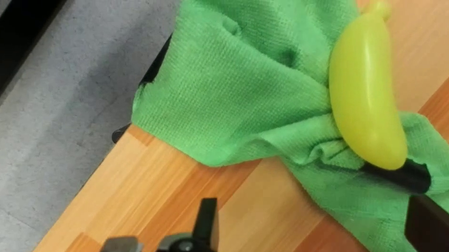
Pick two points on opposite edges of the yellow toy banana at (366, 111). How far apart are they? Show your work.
Actual span ≈ 8.1 cm
Edges: (355, 18), (373, 164)
Apparent span = sqrt((373 - 355)^2 + (164 - 18)^2) = 147 px
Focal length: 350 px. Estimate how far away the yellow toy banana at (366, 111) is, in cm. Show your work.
Depth = focal length * actual span / apparent span = 350 * 8.1 / 147 = 19.3 cm
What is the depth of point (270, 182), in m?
0.23
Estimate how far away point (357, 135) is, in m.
0.18
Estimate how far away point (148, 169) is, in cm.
21.9
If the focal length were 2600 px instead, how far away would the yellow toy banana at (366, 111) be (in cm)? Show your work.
Depth = focal length * actual span / apparent span = 2600 * 8.1 / 147 = 143.3 cm
